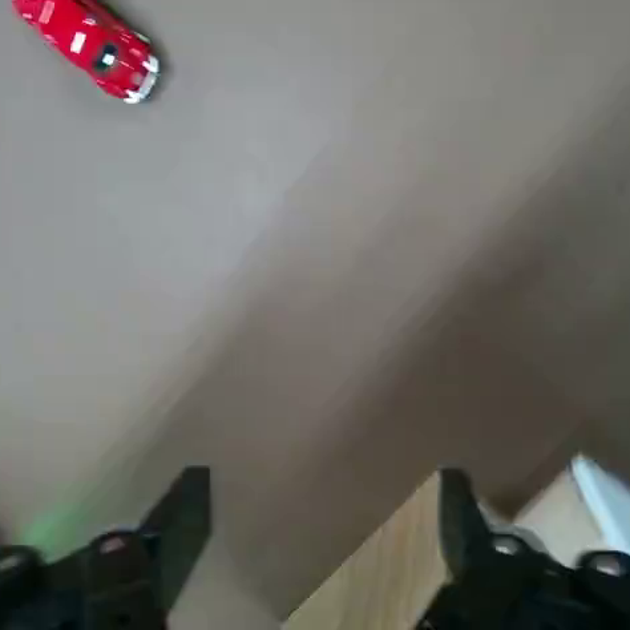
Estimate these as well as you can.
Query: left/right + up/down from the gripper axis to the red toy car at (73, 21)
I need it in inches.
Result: 7.2 to the left, 8.8 up
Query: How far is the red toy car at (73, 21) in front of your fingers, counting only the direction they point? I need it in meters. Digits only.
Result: 0.213
